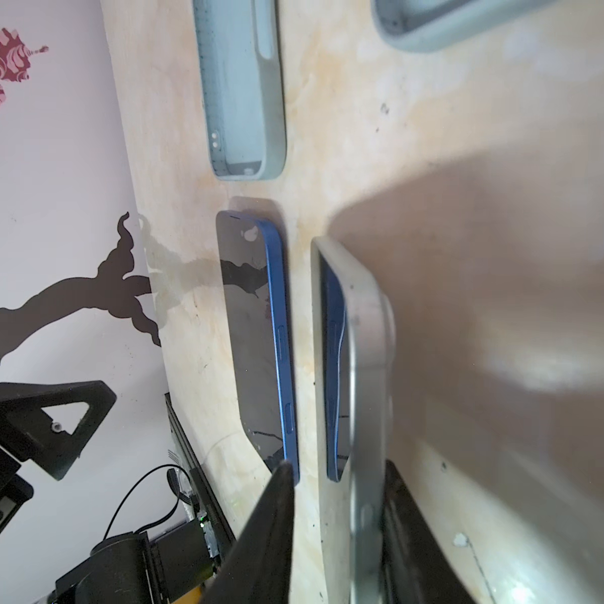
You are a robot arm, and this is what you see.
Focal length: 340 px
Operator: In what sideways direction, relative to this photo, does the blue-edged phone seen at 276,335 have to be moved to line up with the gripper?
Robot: Right
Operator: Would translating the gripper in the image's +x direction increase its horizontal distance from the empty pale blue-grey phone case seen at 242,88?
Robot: Yes
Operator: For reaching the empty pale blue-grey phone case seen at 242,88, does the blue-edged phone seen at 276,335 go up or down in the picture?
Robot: Up
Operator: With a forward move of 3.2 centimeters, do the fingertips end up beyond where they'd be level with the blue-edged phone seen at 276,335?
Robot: No
